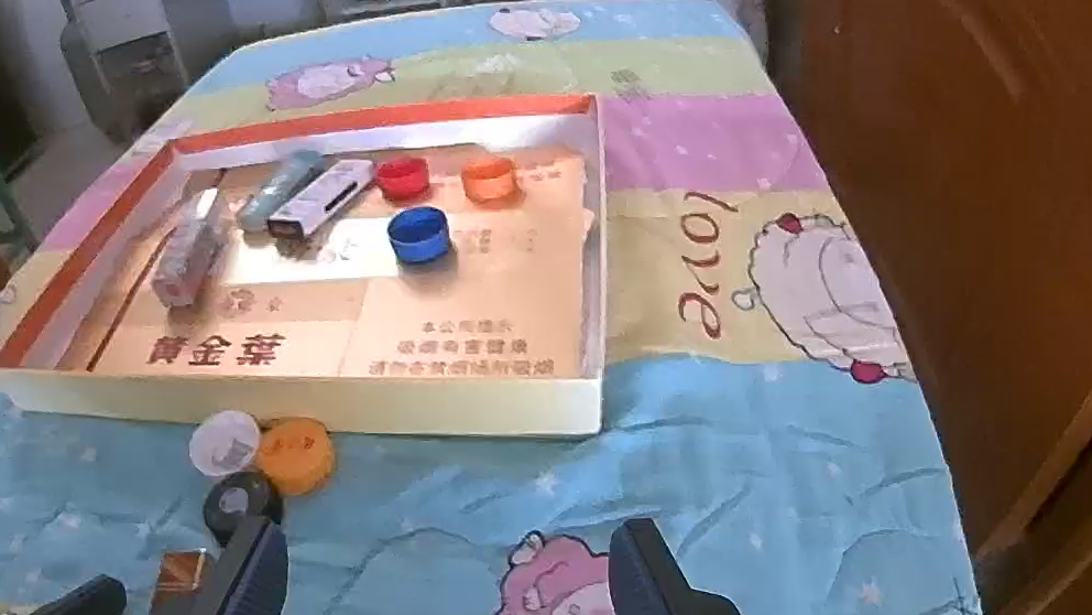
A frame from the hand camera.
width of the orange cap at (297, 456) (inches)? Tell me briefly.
About 1.1 in.
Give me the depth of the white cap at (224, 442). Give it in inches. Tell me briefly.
About 10.2 in.
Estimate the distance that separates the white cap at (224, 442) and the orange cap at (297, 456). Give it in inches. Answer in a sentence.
I get 1.3 in.
